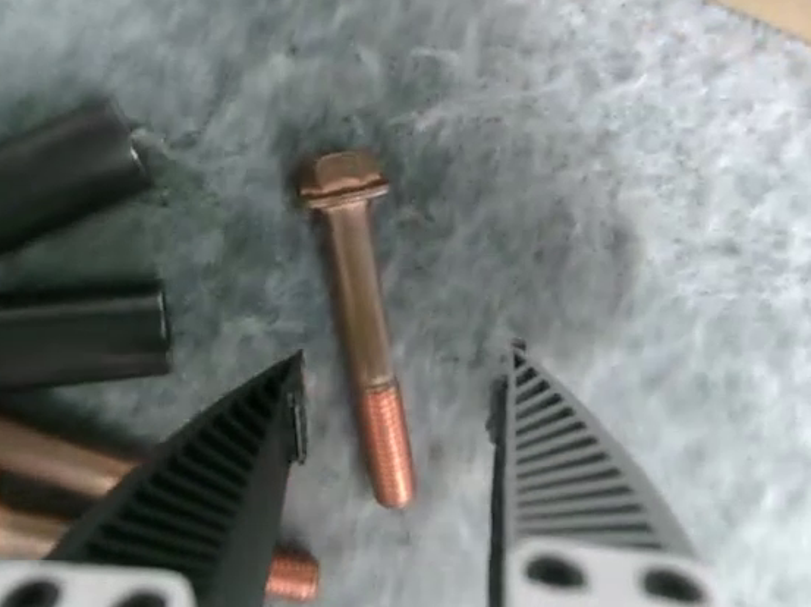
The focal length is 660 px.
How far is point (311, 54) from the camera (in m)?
0.134
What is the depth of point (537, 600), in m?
0.074
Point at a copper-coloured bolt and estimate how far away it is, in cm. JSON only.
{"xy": [339, 184], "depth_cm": 12.7}
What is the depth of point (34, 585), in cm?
7.4
